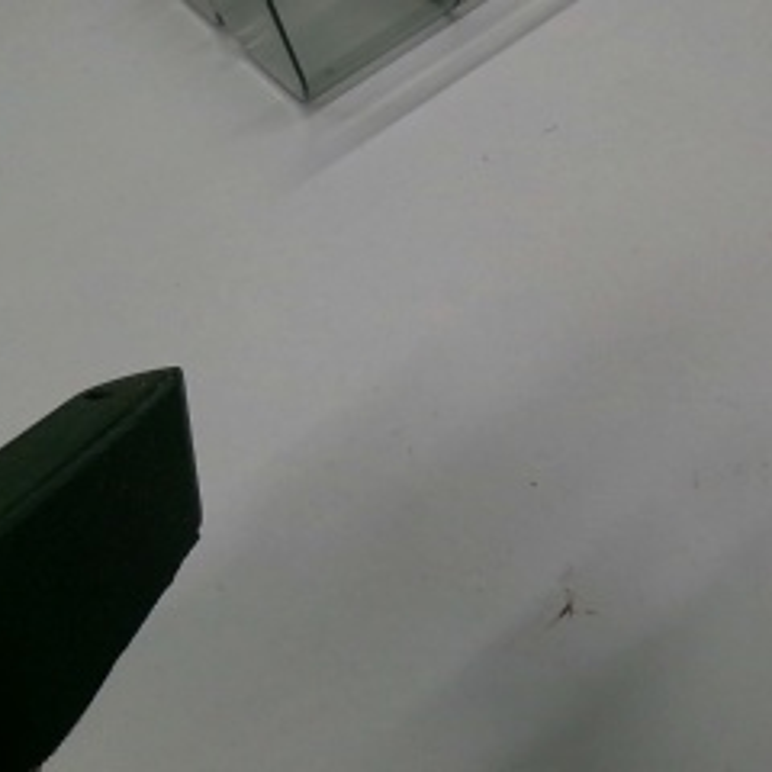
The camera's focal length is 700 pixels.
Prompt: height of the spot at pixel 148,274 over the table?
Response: It's 0.0 centimeters up.

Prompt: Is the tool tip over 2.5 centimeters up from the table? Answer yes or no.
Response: Yes

